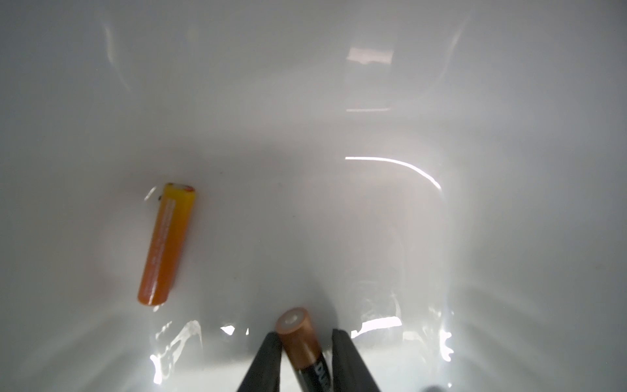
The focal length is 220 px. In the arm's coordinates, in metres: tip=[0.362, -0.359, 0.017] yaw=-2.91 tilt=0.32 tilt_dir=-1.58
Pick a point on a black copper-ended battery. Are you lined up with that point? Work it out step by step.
Black copper-ended battery: pixel (295, 328)
Going straight down, the gripper lands at: (307, 333)
Error right in the picture ~ -0.006 m
Error up in the picture ~ 0.011 m
Picture right, in the arm's axes = (cos(yaw), sin(yaw)) = (cos(-2.91), sin(-2.91)) = (-0.973, -0.230)
Picture up, in the arm's axes = (-sin(yaw), cos(yaw)) = (0.230, -0.973)
Move = error right * picture right + error up * picture up = -0.006 * (-0.973, -0.230) + 0.011 * (0.230, -0.973) = (0.008, -0.009) m
Goal = tip + move = (0.362, -0.359) + (0.008, -0.009) = (0.370, -0.368) m
Length of the move = sqrt(0.008**2 + (-0.009)**2) = 0.012 m
Lined up (within 0.02 m)? 0.012 < 0.02, so yes
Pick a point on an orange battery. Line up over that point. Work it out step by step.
Orange battery: pixel (177, 198)
Going straight down, the gripper lands at: (307, 333)
Error right in the picture ~ -0.045 m
Error up in the picture ~ 0.057 m
Picture right, in the arm's axes = (cos(yaw), sin(yaw)) = (cos(-2.91), sin(-2.91)) = (-0.973, -0.230)
Picture up, in the arm's axes = (-sin(yaw), cos(yaw)) = (0.230, -0.973)
Move = error right * picture right + error up * picture up = -0.045 * (-0.973, -0.230) + 0.057 * (0.230, -0.973) = (0.057, -0.045) m
Goal = tip + move = (0.362, -0.359) + (0.057, -0.045) = (0.419, -0.404) m
Length of the move = sqrt(0.057**2 + (-0.045)**2) = 0.073 m
Lined up already (within 0.02 m)? 0.073 >= 0.02, so no
